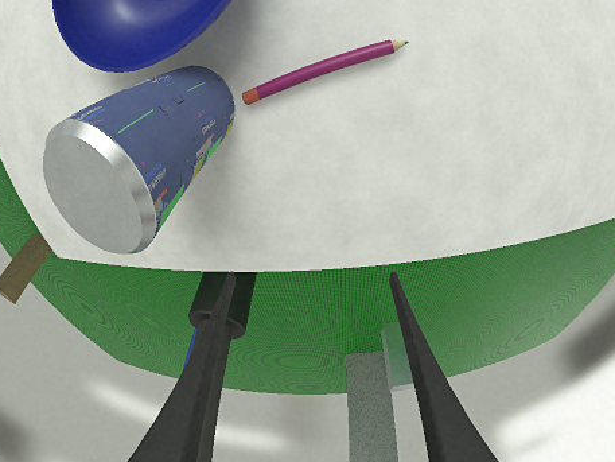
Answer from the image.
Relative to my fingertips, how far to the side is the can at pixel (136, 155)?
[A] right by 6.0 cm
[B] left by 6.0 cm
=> [B] left by 6.0 cm
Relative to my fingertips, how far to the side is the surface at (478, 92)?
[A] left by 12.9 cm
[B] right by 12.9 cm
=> [B] right by 12.9 cm
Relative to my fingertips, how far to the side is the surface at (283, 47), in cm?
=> left by 1.9 cm
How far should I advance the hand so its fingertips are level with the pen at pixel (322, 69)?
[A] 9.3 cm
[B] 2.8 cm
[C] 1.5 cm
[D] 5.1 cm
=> [A] 9.3 cm
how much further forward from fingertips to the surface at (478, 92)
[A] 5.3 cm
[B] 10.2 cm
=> [B] 10.2 cm
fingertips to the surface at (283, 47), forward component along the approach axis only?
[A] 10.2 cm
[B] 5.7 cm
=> [A] 10.2 cm
